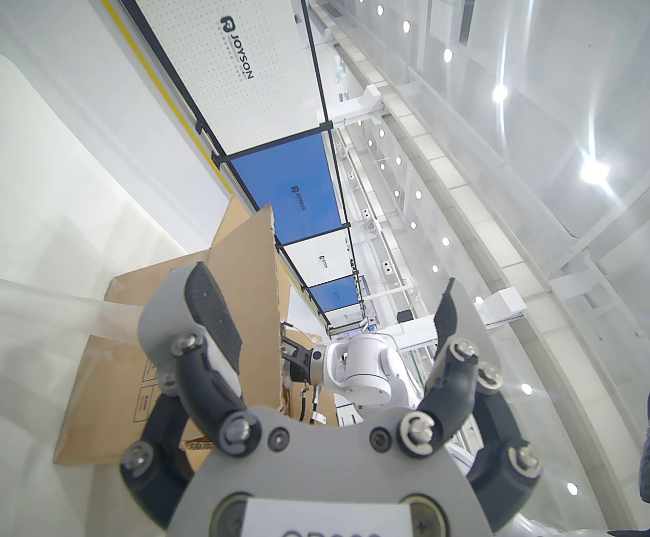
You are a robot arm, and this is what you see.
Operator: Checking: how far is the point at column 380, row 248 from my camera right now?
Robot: 23 ft
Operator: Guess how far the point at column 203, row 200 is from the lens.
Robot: 6 ft
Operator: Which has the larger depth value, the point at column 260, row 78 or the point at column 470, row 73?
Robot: the point at column 470, row 73
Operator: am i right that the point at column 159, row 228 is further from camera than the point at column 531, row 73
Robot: no
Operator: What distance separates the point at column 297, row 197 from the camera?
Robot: 9 ft
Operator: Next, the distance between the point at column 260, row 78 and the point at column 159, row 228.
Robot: 6 ft
